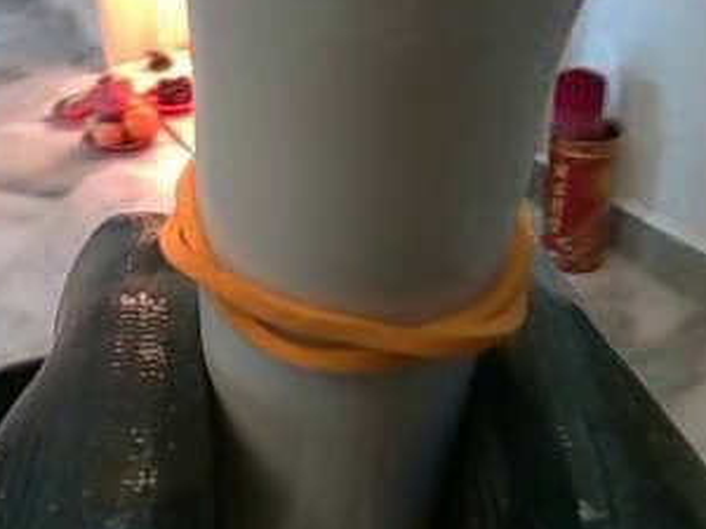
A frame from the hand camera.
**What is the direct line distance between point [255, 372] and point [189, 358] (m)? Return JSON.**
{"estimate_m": 0.007}

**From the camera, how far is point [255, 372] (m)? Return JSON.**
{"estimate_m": 0.065}

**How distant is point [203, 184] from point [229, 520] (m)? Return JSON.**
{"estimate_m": 0.031}

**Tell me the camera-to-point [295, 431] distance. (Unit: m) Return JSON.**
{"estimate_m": 0.067}

